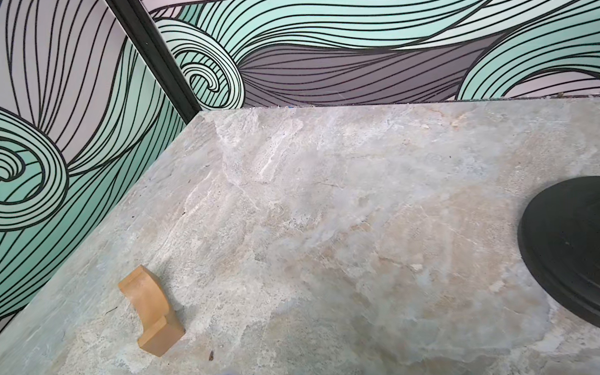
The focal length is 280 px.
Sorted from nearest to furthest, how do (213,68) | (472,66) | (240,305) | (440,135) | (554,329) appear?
(554,329) < (240,305) < (440,135) < (472,66) < (213,68)

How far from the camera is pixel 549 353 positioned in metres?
0.155

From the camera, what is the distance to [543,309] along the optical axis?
0.168 metres

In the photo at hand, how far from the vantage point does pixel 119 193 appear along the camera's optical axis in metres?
0.449

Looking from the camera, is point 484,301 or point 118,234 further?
point 118,234

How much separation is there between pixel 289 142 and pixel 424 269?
0.197m

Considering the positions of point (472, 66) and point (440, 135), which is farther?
point (472, 66)

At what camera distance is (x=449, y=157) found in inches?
10.06

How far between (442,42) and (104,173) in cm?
48.1

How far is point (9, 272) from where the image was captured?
0.337 meters

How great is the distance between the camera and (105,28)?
16.46 inches

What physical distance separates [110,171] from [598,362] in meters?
0.541

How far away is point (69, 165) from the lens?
382mm

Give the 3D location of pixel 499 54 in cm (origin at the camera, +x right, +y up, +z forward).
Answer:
(21.7, 13.4, 30.7)

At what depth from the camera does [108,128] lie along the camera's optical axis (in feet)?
1.407

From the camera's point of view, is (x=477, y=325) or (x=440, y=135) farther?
(x=440, y=135)

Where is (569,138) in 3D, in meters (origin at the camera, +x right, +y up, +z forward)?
(0.230, 0.039, 0.236)

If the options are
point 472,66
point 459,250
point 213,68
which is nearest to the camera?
point 459,250

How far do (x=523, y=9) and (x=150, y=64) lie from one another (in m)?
0.508

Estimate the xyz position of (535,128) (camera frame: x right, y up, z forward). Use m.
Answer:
(0.213, 0.049, 0.251)

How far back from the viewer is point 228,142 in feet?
1.211

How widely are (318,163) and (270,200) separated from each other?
62 millimetres

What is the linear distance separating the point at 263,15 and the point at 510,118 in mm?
317
